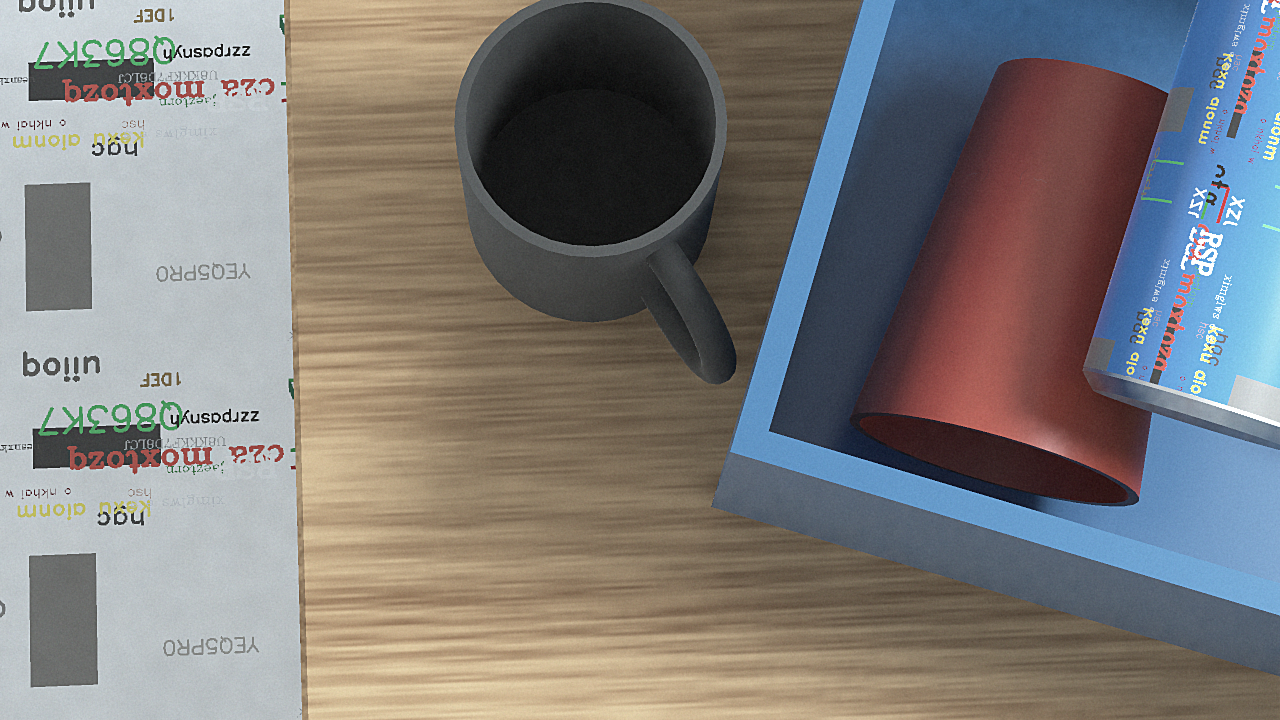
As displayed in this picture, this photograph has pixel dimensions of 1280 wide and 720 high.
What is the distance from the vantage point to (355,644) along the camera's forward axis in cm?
93.2

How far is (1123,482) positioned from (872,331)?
0.347 feet

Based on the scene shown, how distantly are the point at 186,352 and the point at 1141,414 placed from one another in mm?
883

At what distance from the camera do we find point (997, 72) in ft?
2.992

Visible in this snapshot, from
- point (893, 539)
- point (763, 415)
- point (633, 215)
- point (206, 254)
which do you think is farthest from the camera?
point (206, 254)

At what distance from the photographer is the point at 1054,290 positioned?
2.853ft

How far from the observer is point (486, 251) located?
3.025 feet

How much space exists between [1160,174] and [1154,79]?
0.439 feet

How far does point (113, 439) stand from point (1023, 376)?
89.5 centimetres

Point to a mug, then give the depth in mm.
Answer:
(598, 168), 952 mm

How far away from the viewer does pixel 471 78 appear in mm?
858

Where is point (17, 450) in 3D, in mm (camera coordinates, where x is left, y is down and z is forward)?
(325, 47, 1670)

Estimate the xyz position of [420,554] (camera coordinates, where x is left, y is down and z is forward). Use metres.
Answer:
(0.064, 0.057, 0.937)

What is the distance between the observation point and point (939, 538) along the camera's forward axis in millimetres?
864

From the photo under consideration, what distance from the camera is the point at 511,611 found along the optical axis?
3.066 ft

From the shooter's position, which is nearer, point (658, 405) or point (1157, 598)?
point (1157, 598)

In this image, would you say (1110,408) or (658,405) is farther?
(658,405)

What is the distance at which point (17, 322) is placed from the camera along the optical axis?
1681mm
